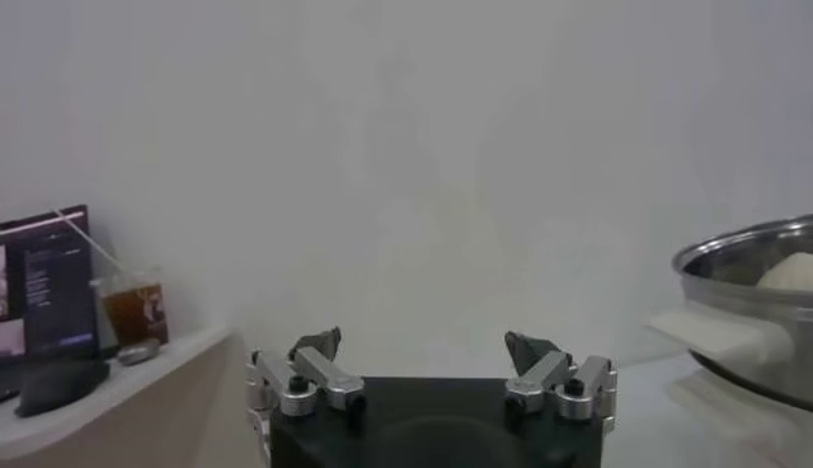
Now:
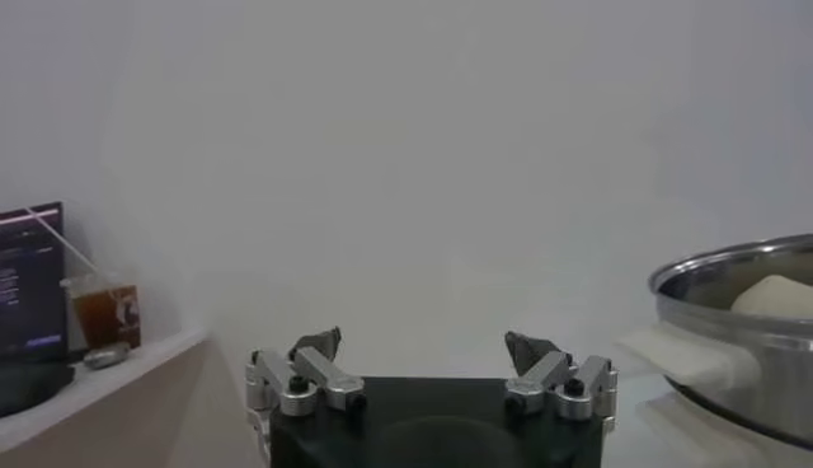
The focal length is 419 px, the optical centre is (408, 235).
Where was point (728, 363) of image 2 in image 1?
[759, 338]
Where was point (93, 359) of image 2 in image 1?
[125, 355]
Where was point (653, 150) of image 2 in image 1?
[669, 134]
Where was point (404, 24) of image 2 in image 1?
[416, 17]
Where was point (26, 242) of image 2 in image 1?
[54, 244]
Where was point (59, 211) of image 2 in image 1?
[84, 214]
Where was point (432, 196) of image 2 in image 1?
[448, 187]
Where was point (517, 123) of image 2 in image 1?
[531, 112]
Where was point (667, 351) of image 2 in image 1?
[696, 329]
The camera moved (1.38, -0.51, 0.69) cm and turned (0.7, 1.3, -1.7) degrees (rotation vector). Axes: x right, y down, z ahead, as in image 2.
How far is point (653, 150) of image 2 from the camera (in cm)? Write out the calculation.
Match in image 1: (669, 134)
Lens distortion: small
With the camera's turn undone = (669, 134) rotated by (-0.7, -1.3, 1.7) degrees = (658, 148)
Disparity in x = 658 - 653 = 5 px, too small to triangulate
Estimated depth ≈ 64.5 cm
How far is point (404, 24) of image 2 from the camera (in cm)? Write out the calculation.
Match in image 1: (416, 17)
Lens distortion: small
With the camera's turn undone = (416, 17) rotated by (-0.7, -1.3, 1.7) degrees = (413, 24)
Disparity in x = 413 - 404 = 9 px, too small to triangulate
Estimated depth ≈ 64.8 cm
